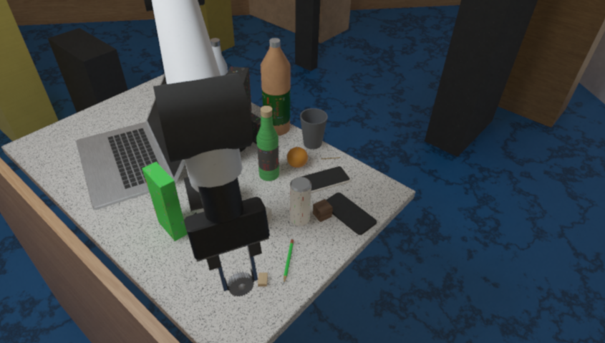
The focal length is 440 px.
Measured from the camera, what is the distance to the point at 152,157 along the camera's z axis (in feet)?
4.359

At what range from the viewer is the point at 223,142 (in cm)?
45.5

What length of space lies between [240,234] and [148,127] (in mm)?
1019

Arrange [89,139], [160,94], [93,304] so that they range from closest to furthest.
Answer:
[160,94] → [93,304] → [89,139]

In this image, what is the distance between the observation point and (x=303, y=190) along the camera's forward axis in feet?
3.506

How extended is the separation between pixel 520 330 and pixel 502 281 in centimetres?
23.9

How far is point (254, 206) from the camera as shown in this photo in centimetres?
54.6

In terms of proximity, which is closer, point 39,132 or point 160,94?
point 160,94

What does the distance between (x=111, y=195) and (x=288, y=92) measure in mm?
590

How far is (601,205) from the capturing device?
2365 mm

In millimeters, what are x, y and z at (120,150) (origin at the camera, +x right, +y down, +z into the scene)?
(-559, -66, 1353)

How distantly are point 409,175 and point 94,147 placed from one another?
5.616ft

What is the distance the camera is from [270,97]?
4.410ft

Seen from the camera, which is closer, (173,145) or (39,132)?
(173,145)

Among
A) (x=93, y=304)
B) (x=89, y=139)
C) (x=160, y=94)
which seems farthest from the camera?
(x=89, y=139)

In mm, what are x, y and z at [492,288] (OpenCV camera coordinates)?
(849, 522, 1971)

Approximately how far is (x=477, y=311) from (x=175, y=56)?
180.1 cm

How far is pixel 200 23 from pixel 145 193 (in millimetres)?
783

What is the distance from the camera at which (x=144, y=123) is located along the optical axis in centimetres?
145.8

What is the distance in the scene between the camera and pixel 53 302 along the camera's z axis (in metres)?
1.875

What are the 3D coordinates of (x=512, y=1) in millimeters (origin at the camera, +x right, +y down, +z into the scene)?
(980, -790, 2052)

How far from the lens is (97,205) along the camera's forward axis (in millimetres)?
1182

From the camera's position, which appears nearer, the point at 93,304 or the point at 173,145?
the point at 173,145
